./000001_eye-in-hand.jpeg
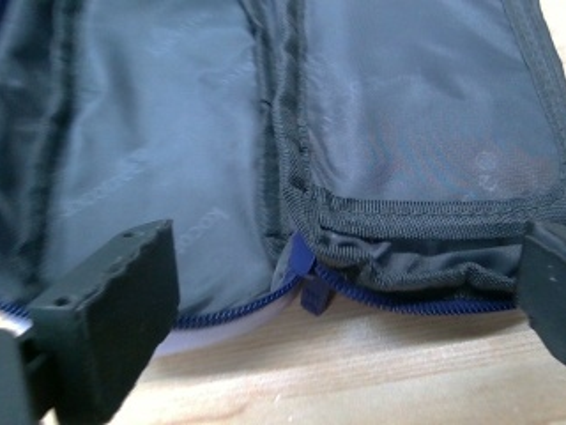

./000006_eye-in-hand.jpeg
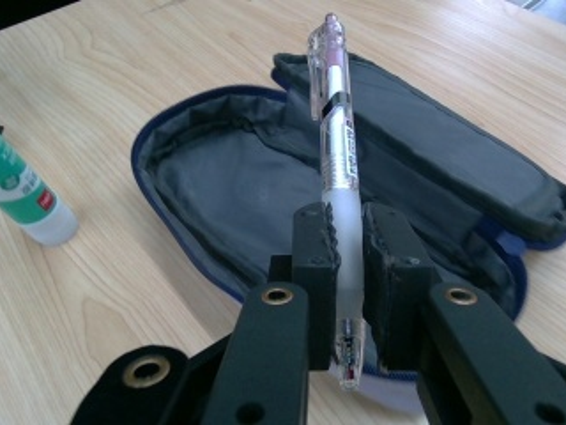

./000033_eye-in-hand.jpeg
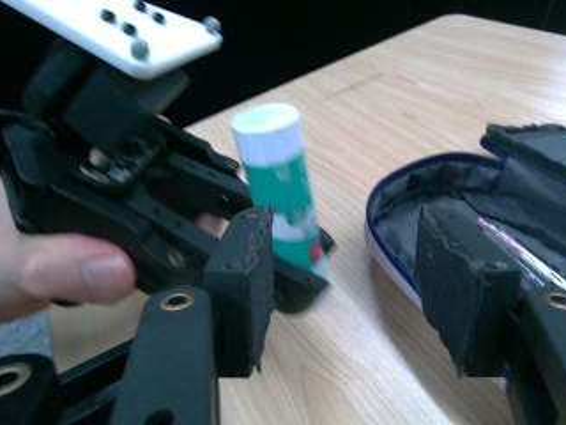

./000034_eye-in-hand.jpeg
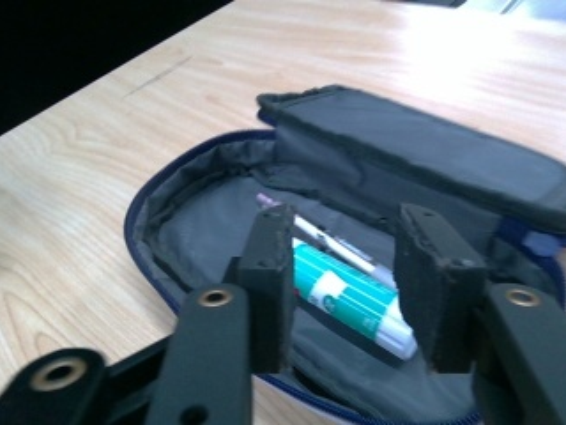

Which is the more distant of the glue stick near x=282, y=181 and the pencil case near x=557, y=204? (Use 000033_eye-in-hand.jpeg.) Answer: pencil case
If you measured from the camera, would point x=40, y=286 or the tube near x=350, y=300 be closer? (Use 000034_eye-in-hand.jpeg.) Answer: tube near x=350, y=300
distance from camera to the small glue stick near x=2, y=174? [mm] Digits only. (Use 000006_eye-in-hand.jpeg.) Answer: 200
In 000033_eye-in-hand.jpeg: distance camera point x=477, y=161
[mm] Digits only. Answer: 251
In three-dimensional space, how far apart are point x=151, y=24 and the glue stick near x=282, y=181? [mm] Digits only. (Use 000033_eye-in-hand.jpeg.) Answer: 73
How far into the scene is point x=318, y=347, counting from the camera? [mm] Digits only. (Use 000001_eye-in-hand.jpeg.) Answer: 134
